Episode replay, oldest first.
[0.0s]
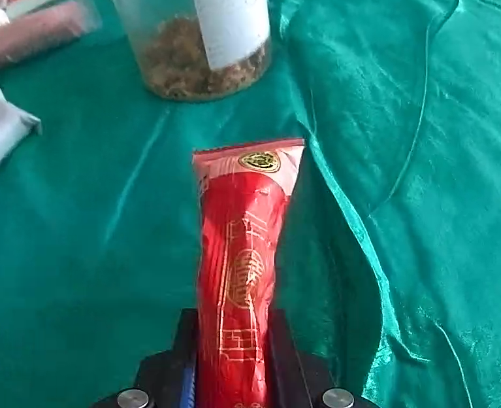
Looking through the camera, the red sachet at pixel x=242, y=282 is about 9.5 cm away.
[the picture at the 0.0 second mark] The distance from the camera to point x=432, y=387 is 12.4 cm.
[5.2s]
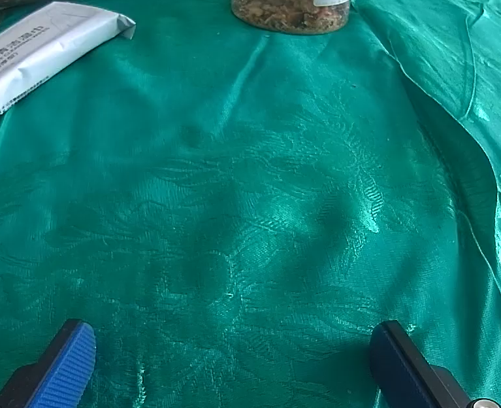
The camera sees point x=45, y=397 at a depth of 7.2 cm.
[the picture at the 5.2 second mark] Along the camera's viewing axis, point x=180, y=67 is 20.6 cm out.
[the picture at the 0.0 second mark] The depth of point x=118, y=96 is 23.0 cm.
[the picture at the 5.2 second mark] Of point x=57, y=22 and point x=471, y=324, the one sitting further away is point x=57, y=22.
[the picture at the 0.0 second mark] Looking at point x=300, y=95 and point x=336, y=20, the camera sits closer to point x=300, y=95.
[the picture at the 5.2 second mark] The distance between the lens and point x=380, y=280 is 12.8 cm.
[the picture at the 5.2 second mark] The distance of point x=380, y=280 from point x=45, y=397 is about 10.5 cm.
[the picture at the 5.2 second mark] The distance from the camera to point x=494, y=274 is 12.7 cm.
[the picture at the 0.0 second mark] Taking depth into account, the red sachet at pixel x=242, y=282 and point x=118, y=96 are 17.7 cm apart.
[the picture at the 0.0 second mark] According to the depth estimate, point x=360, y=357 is 13.1 cm from the camera.
